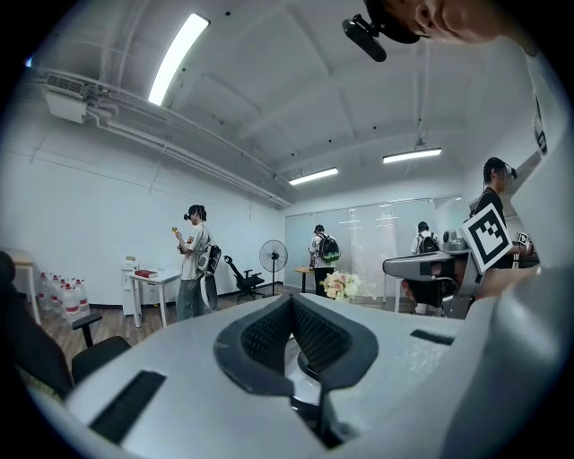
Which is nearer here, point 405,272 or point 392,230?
point 405,272

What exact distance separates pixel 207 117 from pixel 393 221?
4.993 meters

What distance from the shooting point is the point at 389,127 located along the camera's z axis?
7.165ft

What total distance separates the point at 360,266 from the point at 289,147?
369.4 cm

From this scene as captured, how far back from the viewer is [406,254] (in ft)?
8.857

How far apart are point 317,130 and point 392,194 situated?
100.34 inches

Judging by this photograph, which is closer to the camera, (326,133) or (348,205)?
(326,133)

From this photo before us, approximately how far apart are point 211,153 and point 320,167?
10.006ft

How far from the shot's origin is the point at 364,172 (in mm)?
3563

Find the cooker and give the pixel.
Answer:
(305, 364)

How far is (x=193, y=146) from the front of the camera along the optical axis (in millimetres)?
2384

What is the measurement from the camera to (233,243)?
10.680ft

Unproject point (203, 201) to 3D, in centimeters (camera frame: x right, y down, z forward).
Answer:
(-189.1, -59.2, 269.0)

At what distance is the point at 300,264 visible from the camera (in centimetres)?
420.6

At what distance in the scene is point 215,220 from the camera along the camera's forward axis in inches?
115.05

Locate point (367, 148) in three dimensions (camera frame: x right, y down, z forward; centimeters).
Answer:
(202.1, -204.2, 288.6)

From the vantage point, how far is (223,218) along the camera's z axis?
3.108 metres

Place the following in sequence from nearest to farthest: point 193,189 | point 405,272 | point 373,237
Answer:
point 405,272 < point 193,189 < point 373,237
